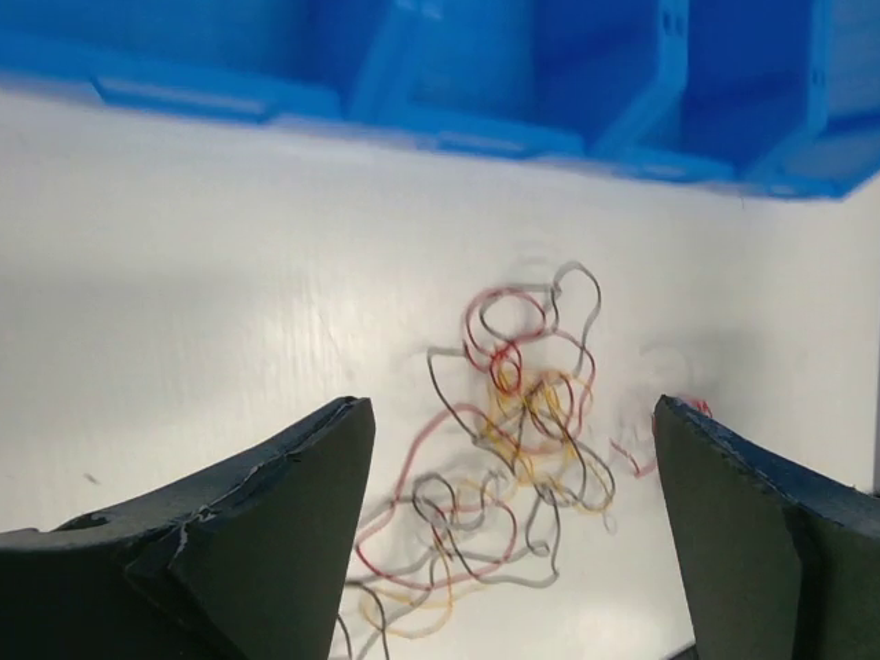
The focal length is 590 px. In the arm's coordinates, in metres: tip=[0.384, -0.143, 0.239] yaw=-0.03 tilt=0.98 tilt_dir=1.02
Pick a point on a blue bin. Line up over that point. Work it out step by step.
Blue bin: at (532, 76)
Spot straight below the gripper: (275, 347)
Gap right in the picture: about 0.165 m
Gap up in the picture: about 0.176 m
Picture right, in the arm's axes = (cos(yaw), sin(yaw)) = (cos(-0.03), sin(-0.03)) = (1.000, -0.030)
Picture up, in the arm's axes = (-sin(yaw), cos(yaw)) = (0.030, 1.000)
Move = gap right * picture right + gap up * picture up = 0.165 * (1.000, -0.030) + 0.176 * (0.030, 1.000) = (0.170, 0.171) m
Goal = tip + move = (0.384, -0.143) + (0.170, 0.171) = (0.554, 0.028) m
Distance to move = sqrt(0.170^2 + 0.171^2) = 0.241 m
Lined up to begin with (within 0.02 m)? 0.241 >= 0.02, so no
